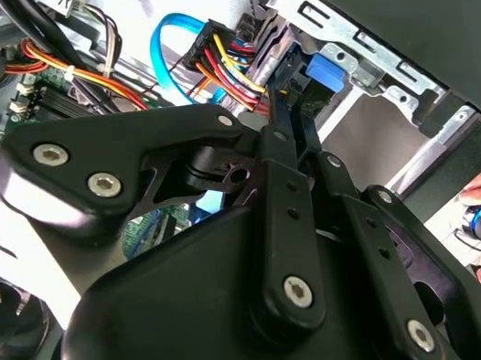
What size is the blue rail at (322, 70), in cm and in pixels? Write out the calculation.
Real size ≈ 1.7 cm
Edge pixels: (309, 62), (343, 83)
Size in the image = √((343 − 309)² + (83 − 62)²) = 40 px
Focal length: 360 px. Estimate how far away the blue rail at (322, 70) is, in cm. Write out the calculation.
Distance = focal length × real size / size in the image = 360 × 1.7 / 40 = 15.3 cm
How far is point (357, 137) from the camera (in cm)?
27.0
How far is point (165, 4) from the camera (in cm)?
29.3
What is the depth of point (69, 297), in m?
0.063
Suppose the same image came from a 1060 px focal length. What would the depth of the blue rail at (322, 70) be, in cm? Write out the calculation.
Distance = focal length × real size / size in the image = 1060 × 1.7 / 40 = 45.0 cm
